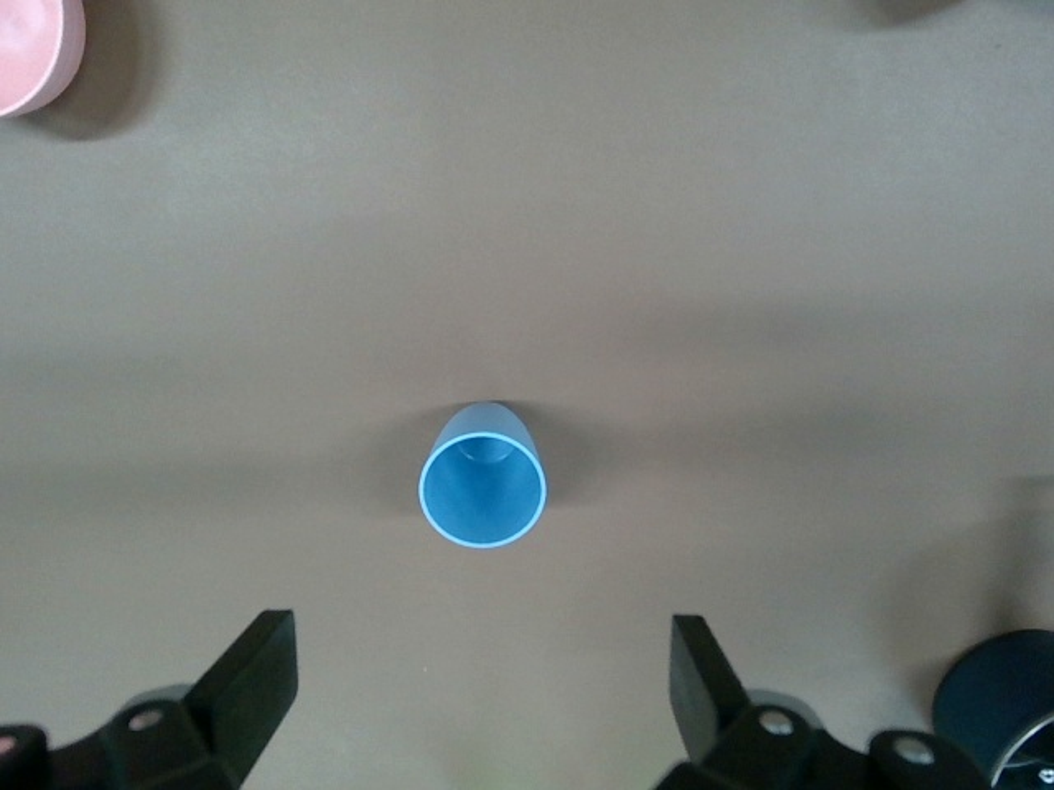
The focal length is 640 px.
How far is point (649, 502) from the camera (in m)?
0.518
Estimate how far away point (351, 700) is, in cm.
57.1
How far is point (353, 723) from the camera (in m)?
0.579
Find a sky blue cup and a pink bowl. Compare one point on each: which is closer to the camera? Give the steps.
Sky blue cup: pixel (481, 489), depth ≈ 47.2 cm
Pink bowl: pixel (41, 32), depth ≈ 40.9 cm
Compare the depths: 40.9 < 47.2
Answer: pink bowl
